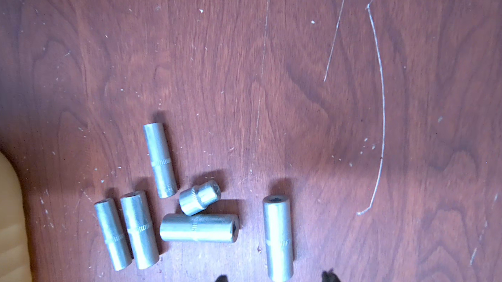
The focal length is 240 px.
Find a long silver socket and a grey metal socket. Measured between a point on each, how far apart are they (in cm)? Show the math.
Long silver socket: at (133, 203), depth ≈ 15.4 cm
Grey metal socket: at (105, 207), depth ≈ 16.0 cm
Offset in the image plane ≈ 2.4 cm
Depth offset = 16.0 - 15.4 = 0.6 cm
Total distance = sqrt(offset in the image plane^2 + depth offset^2) = sqrt(2.4^2 + 0.6^2) = 2.5 cm
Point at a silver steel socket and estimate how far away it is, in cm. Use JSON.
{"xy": [159, 155], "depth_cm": 15.0}
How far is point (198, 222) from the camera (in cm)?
14.7
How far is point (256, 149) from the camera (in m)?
0.149
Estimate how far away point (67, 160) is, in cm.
17.1
